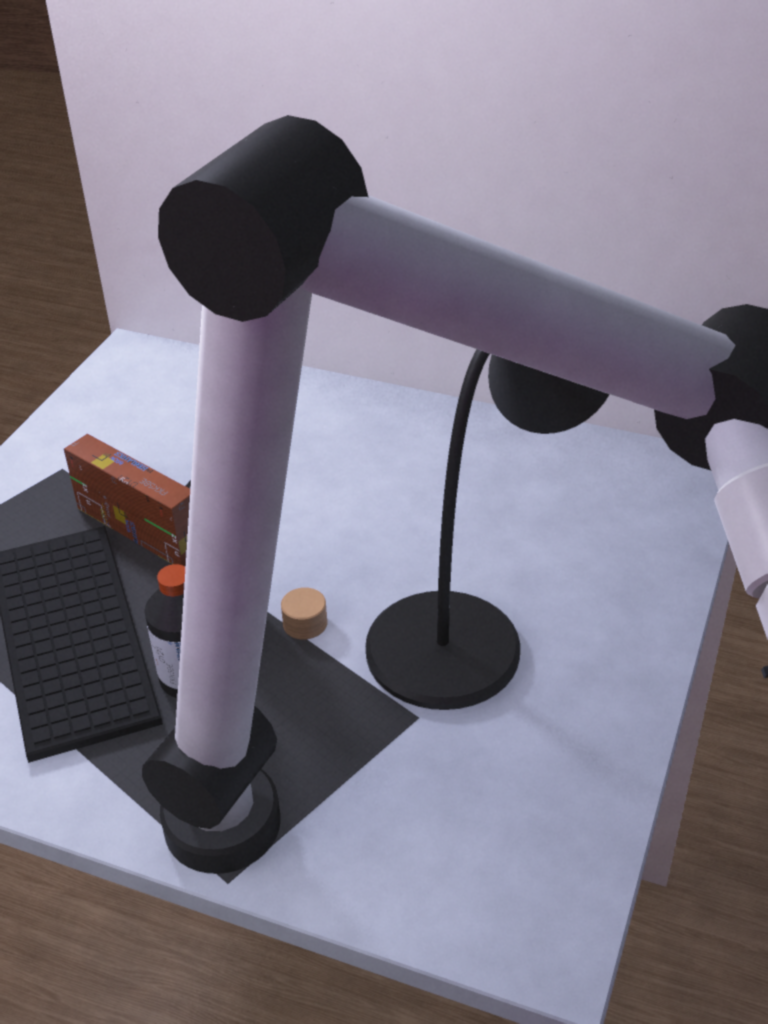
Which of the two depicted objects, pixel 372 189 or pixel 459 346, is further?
pixel 459 346

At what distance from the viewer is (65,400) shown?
5.375 ft

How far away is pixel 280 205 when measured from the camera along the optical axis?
632 millimetres

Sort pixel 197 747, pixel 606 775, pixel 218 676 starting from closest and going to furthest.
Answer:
pixel 218 676
pixel 197 747
pixel 606 775

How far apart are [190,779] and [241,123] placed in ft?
2.706

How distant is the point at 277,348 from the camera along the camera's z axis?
0.710 m

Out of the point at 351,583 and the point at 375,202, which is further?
the point at 351,583

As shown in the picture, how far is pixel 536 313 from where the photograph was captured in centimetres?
72.9

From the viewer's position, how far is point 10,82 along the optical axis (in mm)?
4842

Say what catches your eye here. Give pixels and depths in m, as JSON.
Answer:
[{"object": "cylinder", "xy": [304, 613], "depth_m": 1.286}, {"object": "box", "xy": [130, 497], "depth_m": 1.372}]

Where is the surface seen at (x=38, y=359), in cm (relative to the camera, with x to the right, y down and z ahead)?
(-93.2, -41.1, 337.9)

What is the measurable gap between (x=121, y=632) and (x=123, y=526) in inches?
6.58

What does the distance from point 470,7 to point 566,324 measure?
2.274 ft

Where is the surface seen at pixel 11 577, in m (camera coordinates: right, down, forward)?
(-0.404, 0.071, 1.360)

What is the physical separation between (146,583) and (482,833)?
1.570 ft

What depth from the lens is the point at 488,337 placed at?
0.731 metres

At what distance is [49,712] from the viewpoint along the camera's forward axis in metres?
1.214

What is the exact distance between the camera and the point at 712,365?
79.5cm
